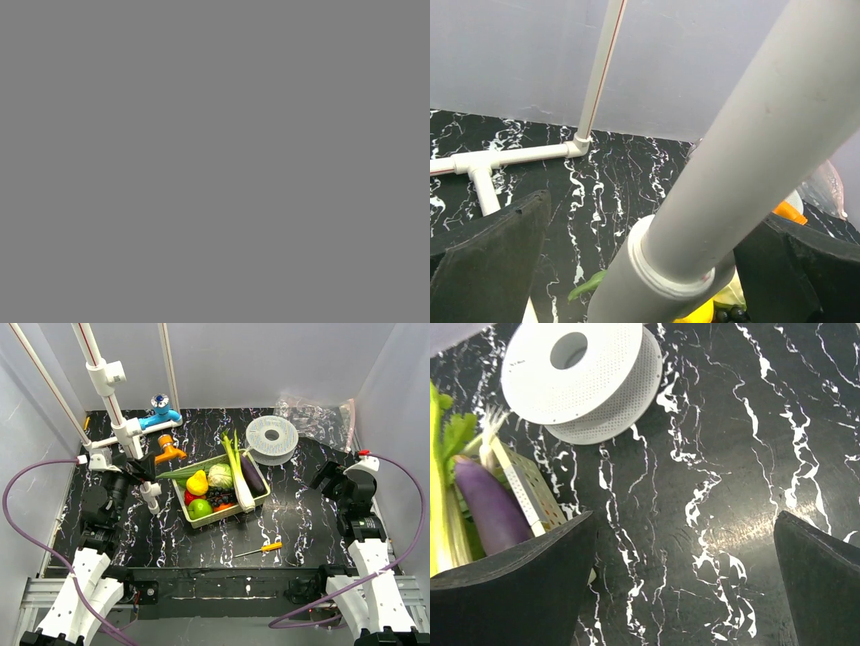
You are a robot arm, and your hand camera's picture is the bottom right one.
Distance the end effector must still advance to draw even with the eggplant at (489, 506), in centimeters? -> 9 centimeters.
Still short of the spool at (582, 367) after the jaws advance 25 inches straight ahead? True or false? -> False.
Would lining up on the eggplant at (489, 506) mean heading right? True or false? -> False.
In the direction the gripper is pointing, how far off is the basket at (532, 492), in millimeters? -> 127 millimeters.
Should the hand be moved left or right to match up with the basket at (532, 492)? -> Left.
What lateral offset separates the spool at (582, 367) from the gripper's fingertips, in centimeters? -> 12 centimeters to the left.
